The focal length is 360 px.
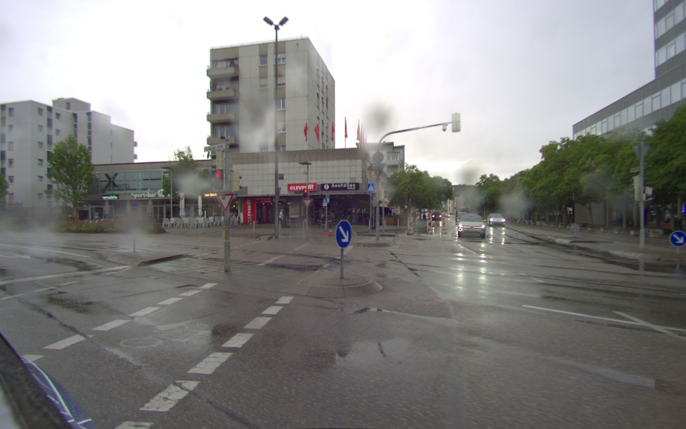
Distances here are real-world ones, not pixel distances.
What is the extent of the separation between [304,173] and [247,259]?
21.8 meters

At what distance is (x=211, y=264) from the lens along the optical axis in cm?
1150

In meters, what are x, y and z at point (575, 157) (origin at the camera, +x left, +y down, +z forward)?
(-29.97, -6.90, 44.99)

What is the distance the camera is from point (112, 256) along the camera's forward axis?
1417 cm

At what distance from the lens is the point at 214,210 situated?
162 ft

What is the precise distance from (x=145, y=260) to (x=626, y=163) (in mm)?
42054

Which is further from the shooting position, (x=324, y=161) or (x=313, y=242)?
(x=324, y=161)

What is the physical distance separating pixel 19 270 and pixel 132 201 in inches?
1473

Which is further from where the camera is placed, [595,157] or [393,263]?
[595,157]

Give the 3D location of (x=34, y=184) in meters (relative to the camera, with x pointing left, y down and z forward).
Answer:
(49.78, -4.58, 58.62)

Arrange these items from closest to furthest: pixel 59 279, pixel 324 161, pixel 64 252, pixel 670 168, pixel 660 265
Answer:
1. pixel 59 279
2. pixel 660 265
3. pixel 64 252
4. pixel 670 168
5. pixel 324 161

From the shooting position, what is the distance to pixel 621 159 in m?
34.2

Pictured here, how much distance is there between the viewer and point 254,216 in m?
39.8

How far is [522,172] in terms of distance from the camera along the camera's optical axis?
6710 cm

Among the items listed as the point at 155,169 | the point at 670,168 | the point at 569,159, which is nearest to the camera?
the point at 670,168

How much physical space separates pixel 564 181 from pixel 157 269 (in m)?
47.1

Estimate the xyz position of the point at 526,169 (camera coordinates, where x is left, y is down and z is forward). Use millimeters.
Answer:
(-31282, -7016, 58923)

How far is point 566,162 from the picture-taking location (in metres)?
48.4

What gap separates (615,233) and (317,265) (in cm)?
3003

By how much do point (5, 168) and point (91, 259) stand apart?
216 ft

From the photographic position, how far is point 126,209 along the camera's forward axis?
138ft

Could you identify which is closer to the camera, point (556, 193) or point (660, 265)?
point (660, 265)

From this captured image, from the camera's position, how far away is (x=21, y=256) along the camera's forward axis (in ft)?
46.5
